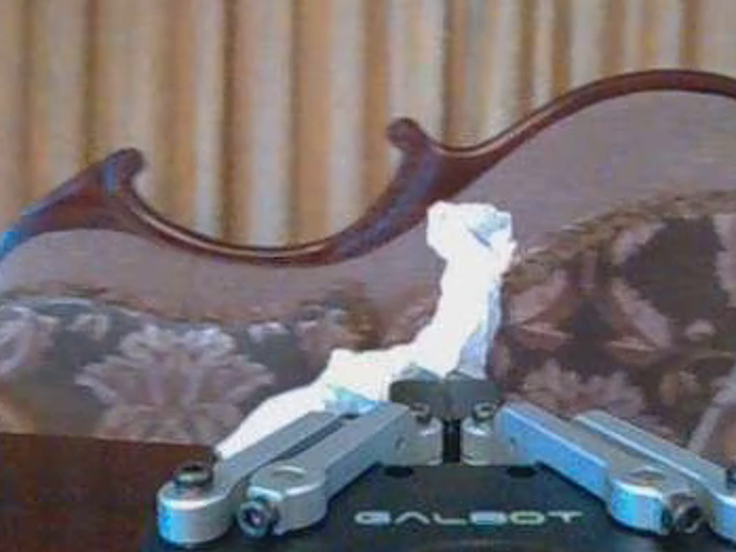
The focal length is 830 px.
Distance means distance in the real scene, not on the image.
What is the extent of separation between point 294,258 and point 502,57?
0.80m

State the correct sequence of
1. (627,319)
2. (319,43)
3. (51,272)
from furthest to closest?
1. (319,43)
2. (51,272)
3. (627,319)

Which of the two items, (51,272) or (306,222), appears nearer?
(51,272)

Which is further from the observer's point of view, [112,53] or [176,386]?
[112,53]

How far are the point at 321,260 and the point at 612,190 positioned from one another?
574 millimetres

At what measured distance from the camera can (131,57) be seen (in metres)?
2.13

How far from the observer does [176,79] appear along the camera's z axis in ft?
6.98

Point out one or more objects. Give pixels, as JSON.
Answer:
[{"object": "crumpled white paper scrap", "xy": [458, 289]}]

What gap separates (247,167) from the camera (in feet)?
7.12

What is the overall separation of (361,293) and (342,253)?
0.564 feet

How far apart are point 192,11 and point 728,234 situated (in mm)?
1437

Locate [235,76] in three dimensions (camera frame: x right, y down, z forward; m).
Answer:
(-0.343, -0.518, 2.118)

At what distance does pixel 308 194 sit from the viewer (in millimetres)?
2182

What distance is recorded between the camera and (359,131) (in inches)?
83.36

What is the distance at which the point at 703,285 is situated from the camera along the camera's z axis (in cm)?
128.7

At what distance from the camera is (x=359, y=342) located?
4.748ft

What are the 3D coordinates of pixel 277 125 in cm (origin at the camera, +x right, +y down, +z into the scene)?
(-23.4, -39.2, 212.8)

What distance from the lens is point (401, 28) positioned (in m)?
2.04
